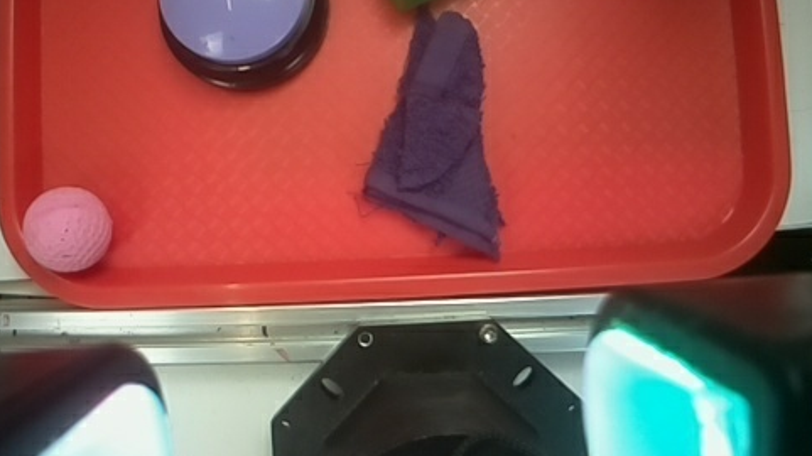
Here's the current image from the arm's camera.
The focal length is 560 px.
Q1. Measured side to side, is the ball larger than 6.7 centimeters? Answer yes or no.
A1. No

